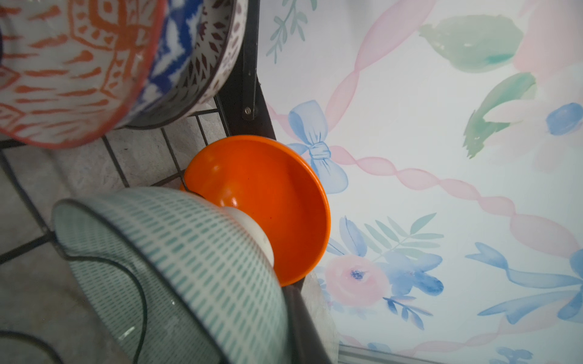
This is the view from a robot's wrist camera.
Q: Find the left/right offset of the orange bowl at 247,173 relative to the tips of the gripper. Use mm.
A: left by 19
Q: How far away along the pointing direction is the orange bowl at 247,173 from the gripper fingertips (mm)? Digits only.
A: 71
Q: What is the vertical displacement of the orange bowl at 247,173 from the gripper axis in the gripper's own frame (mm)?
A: up by 27
